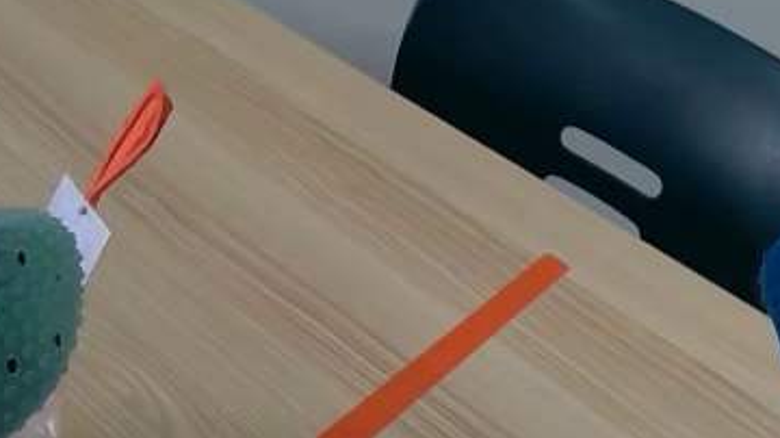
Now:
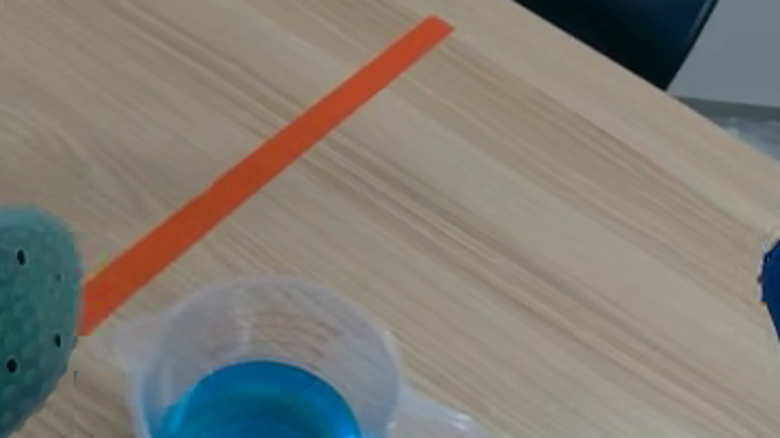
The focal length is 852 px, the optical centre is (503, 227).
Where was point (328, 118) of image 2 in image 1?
[430, 372]
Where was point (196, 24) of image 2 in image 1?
[305, 269]
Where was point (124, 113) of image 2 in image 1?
[223, 368]
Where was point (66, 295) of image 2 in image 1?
on the gripper
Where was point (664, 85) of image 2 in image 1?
out of view
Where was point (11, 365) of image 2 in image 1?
on the gripper
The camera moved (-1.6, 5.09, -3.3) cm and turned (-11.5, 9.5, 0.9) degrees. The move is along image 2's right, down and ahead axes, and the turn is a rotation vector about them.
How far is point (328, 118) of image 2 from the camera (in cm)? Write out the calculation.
In image 1: (430, 372)
Lens distortion: small
Without the rotation = (430, 372) rotated by (11.5, -9.5, -0.9) degrees = (287, 203)
Shift in y = 203 - 118 = 85 px
Pixels from centre = 203 - 227 = -24 px
Depth = (focal length * move down - pixels from centre * move ahead) / shift = (852 * 5.09 - (-24) * (-3.3)) / 85 = (4336.68 - 79.2) / 85 = 4257.48 / 85 = 50.1 cm
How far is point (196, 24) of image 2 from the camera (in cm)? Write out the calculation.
In image 1: (305, 269)
Lens distortion: small
Without the rotation = (305, 269) rotated by (11.5, -9.5, -0.9) degrees = (145, 99)
Shift in y = 99 - 24 = 75 px
Pixels from centre = 99 - 227 = -128 px
Depth = (focal length * move down - pixels from centre * move ahead) / shift = (852 * 5.09 - (-128) * (-3.3)) / 75 = (4336.68 - 422.4) / 75 = 3914.28 / 75 = 52.2 cm
